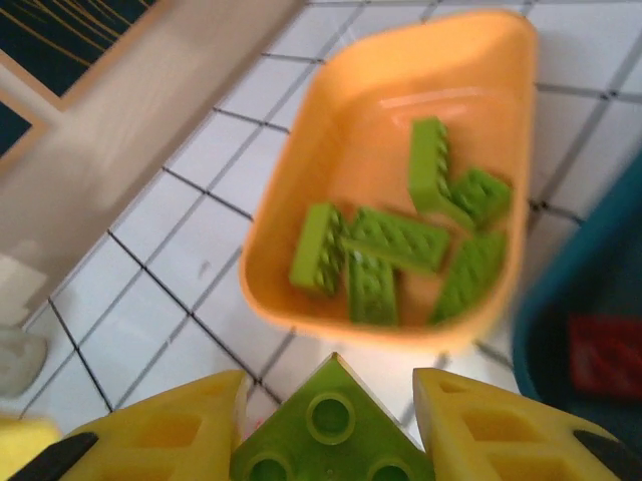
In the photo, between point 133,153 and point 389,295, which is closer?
point 389,295

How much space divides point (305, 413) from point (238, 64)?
1.934ft

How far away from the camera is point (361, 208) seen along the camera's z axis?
280mm

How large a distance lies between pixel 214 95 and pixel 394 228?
0.42 m

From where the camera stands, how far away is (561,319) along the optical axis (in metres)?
0.19

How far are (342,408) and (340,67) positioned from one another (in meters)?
0.30

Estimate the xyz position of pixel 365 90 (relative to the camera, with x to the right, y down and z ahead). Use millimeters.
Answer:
(39, -135, 346)

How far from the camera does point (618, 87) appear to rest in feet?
0.89

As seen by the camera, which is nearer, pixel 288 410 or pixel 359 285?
pixel 288 410

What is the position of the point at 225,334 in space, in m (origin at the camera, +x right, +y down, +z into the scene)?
(-0.076, 0.071, 0.314)

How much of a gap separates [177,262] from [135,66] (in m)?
0.28

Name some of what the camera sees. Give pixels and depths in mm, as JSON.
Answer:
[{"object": "lime green lego", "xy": [336, 436], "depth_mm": 81}, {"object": "orange-yellow tray", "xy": [301, 170], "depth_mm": 302}]

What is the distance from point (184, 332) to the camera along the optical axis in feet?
1.10

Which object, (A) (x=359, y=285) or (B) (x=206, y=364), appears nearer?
(A) (x=359, y=285)

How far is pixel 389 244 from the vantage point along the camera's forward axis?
264mm

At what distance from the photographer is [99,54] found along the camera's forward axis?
461 mm

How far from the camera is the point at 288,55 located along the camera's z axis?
493 mm

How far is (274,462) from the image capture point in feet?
0.25
